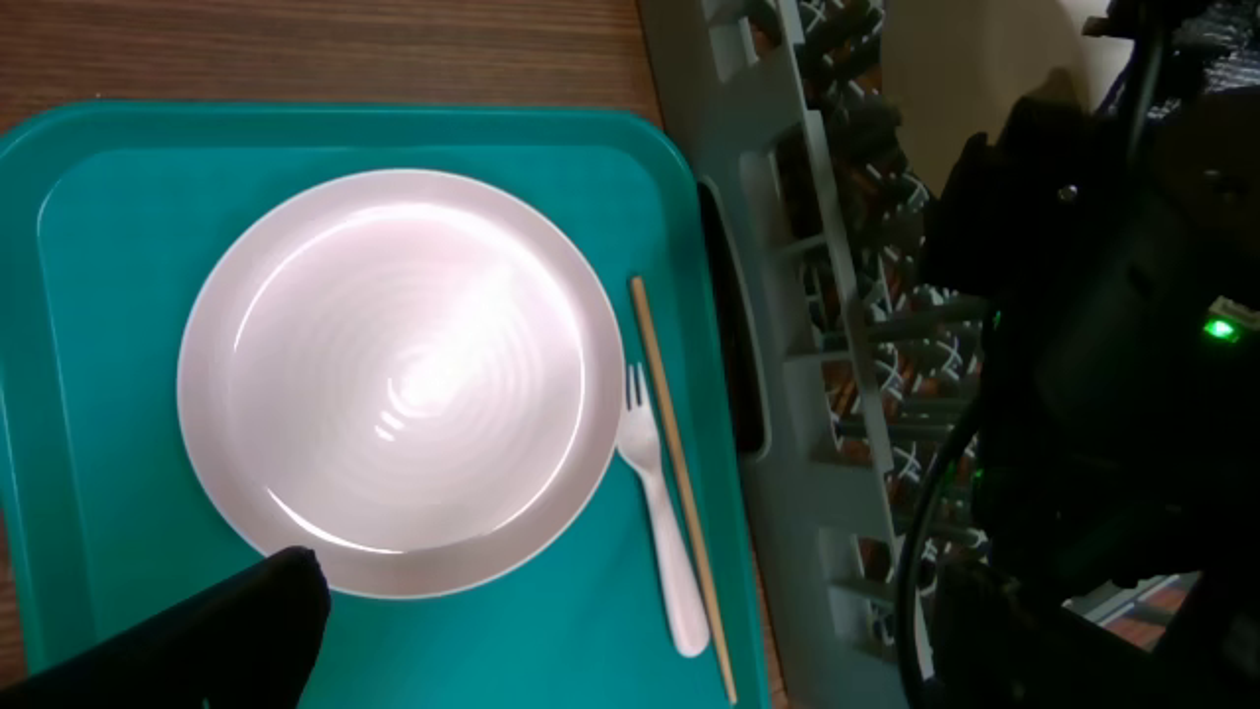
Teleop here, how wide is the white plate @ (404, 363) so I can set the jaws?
approx. 18.5 cm

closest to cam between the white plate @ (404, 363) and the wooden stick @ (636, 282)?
the white plate

